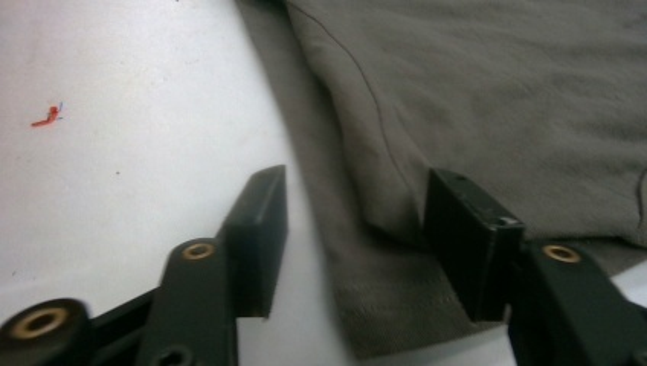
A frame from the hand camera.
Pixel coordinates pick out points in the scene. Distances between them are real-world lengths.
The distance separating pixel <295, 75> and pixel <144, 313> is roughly 11 cm.
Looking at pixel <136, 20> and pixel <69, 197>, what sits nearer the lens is pixel <69, 197>.
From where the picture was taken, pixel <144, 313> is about 6 cm away.
